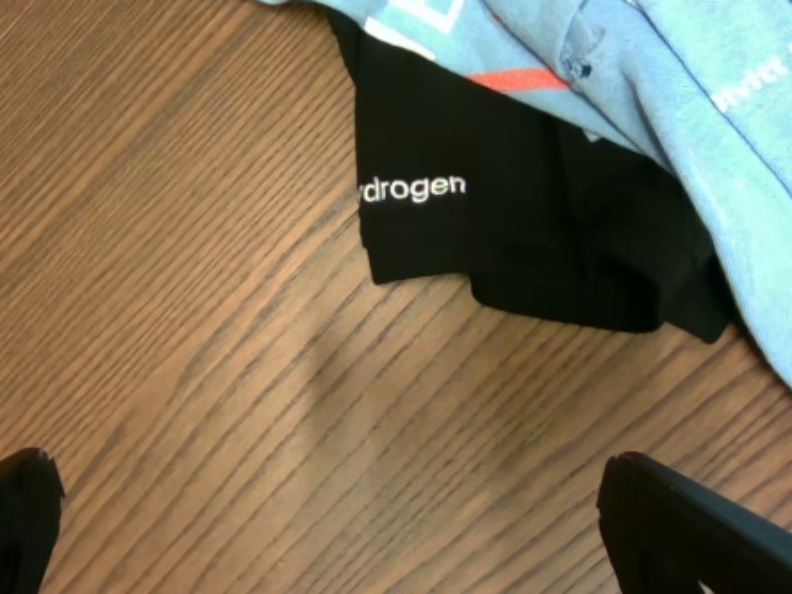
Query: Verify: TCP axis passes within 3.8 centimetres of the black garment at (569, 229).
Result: no
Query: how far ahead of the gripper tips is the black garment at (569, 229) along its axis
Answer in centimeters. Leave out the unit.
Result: 12.7
